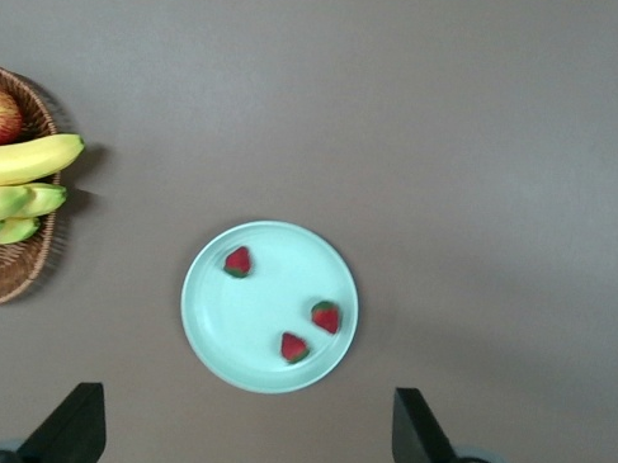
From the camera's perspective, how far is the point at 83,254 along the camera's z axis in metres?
0.573

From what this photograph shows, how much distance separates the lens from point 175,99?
0.543 metres

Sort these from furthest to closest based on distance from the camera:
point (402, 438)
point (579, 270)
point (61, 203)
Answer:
1. point (579, 270)
2. point (61, 203)
3. point (402, 438)

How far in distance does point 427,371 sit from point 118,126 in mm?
455

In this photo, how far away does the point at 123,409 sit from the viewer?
602 millimetres

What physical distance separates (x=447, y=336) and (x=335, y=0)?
0.393m

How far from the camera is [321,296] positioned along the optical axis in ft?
1.859

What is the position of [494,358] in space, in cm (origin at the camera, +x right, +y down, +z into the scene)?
(21.3, 14.6, 57.8)

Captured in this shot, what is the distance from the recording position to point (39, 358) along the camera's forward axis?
59.5 centimetres

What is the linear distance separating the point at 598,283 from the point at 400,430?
511 millimetres

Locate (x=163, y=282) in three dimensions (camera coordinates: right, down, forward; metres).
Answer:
(-0.174, 0.060, 0.576)

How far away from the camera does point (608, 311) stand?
1.860ft

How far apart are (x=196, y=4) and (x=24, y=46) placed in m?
0.203

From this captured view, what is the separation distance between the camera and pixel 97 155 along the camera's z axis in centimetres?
55.4

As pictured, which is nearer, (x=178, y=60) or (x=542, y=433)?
(x=178, y=60)

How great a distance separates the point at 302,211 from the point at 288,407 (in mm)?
240

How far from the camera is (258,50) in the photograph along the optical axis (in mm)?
533

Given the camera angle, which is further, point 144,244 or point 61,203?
point 144,244

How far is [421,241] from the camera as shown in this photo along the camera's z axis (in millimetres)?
561

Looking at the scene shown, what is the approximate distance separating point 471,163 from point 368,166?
0.111m

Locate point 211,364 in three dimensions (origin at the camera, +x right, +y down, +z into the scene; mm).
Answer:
(-113, 154, 564)

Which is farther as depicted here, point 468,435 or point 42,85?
point 468,435

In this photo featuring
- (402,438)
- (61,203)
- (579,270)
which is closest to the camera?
(402,438)
